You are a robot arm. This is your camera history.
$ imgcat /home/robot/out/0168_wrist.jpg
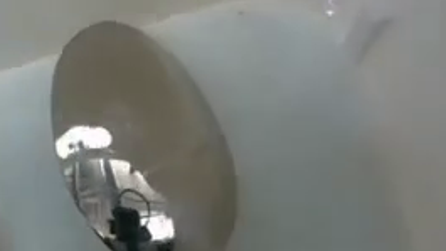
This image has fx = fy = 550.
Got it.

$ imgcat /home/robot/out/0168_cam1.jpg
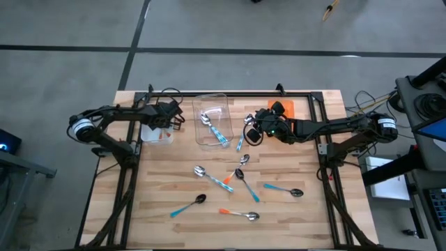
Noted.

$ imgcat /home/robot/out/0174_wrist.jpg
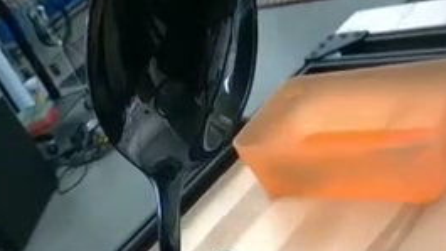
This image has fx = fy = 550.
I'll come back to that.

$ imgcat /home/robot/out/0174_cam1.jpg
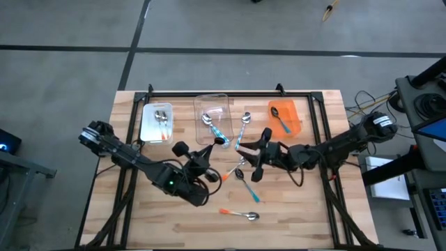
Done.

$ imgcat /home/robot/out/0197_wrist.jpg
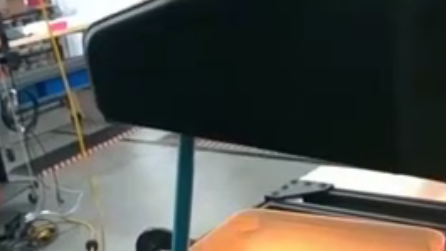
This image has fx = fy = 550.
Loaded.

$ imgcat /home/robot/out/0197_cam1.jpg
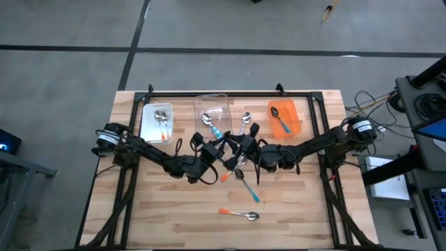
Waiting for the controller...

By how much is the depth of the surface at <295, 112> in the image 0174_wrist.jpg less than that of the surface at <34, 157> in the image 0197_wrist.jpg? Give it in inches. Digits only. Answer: 130.2
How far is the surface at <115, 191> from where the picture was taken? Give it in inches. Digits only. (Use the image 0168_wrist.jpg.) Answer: 3.5
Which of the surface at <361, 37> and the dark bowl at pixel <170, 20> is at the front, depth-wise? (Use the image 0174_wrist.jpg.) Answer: dark bowl at pixel <170, 20>
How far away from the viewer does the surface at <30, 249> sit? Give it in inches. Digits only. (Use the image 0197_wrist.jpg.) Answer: 107.9
